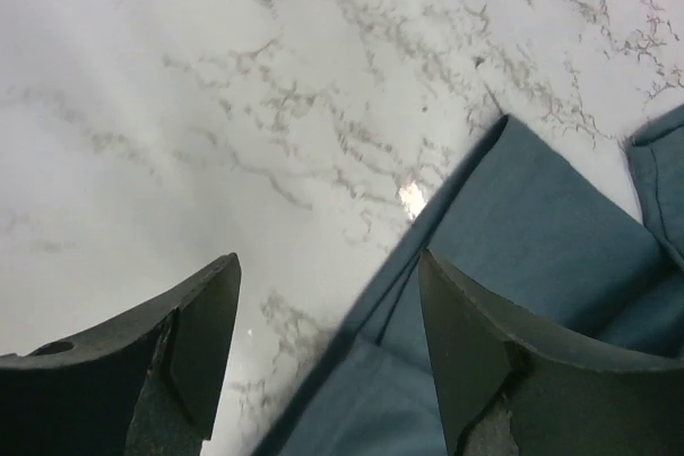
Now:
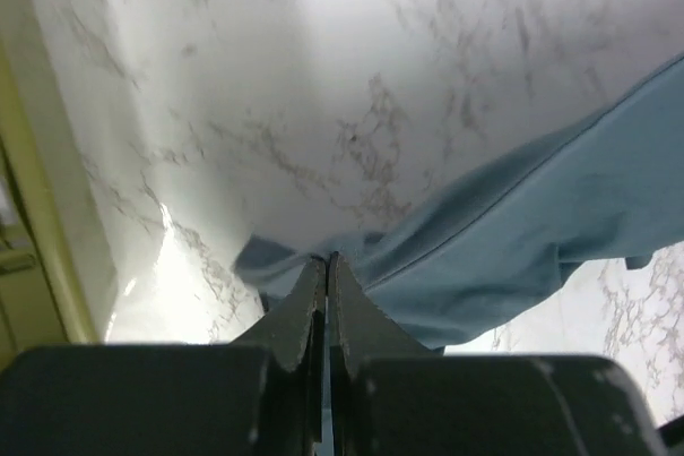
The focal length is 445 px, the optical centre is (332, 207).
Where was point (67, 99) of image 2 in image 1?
out of view
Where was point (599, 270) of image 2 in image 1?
out of view
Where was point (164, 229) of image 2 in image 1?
out of view
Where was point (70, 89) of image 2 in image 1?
out of view
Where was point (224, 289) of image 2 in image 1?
out of view
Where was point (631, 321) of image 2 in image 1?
out of view
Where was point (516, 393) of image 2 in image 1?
on the gripper
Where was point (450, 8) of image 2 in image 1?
[363, 139]
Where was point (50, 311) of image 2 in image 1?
out of view
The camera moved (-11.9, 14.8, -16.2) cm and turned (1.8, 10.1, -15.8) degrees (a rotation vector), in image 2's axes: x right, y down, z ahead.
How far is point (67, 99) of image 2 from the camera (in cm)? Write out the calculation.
In image 1: out of view, so can't triangulate
Depth ≈ 31.3 cm
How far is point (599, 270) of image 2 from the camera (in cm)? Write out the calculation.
In image 1: out of view, so can't triangulate
Depth ≈ 47.5 cm
